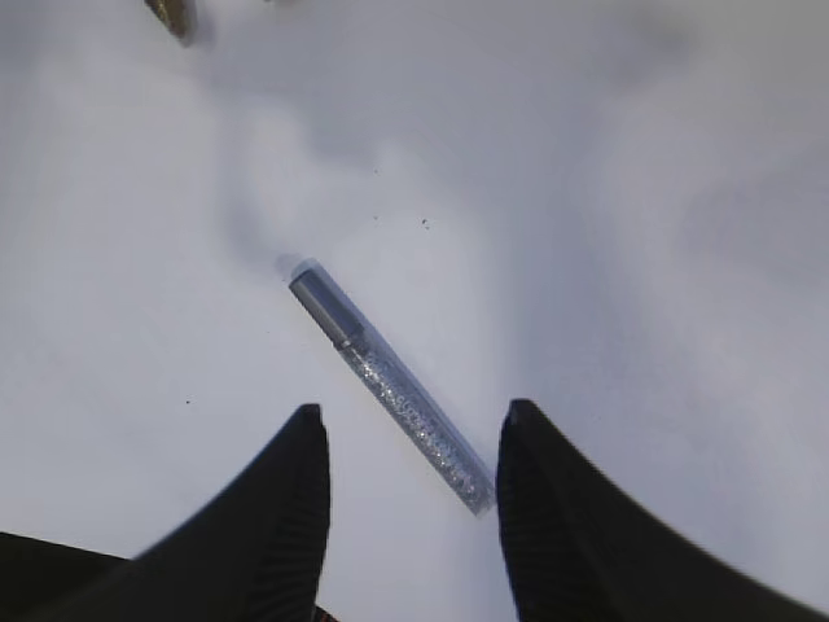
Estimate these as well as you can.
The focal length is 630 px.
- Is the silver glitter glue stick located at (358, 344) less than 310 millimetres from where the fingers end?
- Yes.
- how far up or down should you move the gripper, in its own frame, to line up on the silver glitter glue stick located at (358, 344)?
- Down by 50 millimetres.
